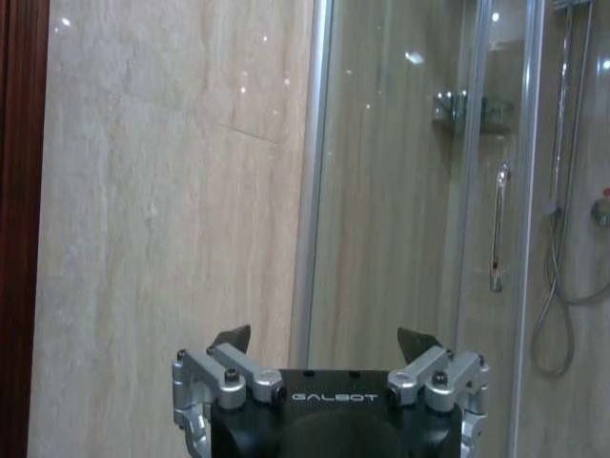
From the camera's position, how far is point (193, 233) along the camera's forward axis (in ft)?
1.98

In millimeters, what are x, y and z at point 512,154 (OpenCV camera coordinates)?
(329, -96, 500)

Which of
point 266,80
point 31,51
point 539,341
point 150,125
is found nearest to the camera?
point 31,51

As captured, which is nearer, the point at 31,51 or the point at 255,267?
the point at 31,51

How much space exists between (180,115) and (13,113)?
227 millimetres

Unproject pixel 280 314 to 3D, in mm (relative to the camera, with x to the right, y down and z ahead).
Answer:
(-70, 149, 755)

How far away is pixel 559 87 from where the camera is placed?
113.2cm

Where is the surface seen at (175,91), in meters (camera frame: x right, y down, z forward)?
(-0.245, -0.194, 0.564)

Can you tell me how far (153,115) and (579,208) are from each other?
1.35 meters

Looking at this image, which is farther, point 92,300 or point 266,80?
point 266,80

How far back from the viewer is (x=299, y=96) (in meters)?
0.75

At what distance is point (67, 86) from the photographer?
0.47 metres

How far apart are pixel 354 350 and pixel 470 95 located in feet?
1.45

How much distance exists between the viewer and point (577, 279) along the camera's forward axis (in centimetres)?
107.9

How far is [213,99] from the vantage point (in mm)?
612

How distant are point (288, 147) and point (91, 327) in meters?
0.47

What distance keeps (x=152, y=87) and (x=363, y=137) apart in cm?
41.9

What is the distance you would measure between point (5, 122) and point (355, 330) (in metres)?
0.64

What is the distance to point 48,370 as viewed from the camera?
0.47 meters

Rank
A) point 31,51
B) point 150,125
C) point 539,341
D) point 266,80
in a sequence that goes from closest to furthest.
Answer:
point 31,51
point 150,125
point 266,80
point 539,341

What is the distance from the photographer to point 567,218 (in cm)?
110.8

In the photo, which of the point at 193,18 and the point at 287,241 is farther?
the point at 287,241

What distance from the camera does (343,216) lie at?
736mm
